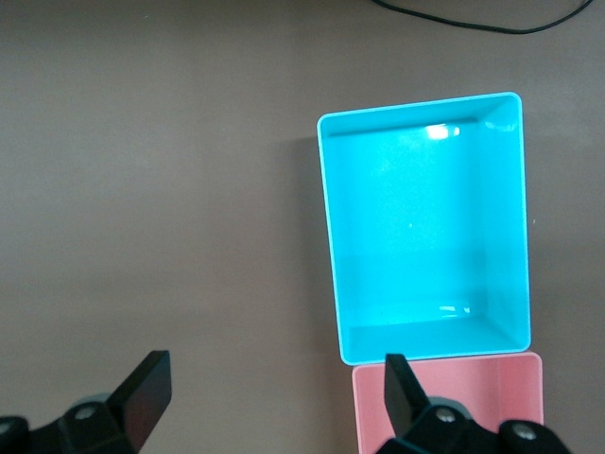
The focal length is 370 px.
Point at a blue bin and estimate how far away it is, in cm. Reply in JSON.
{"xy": [425, 177], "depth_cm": 54.2}
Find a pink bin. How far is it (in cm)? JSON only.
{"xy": [498, 387], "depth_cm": 56.7}
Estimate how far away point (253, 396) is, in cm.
59.5
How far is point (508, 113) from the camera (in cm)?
44.7
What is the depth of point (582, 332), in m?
0.554
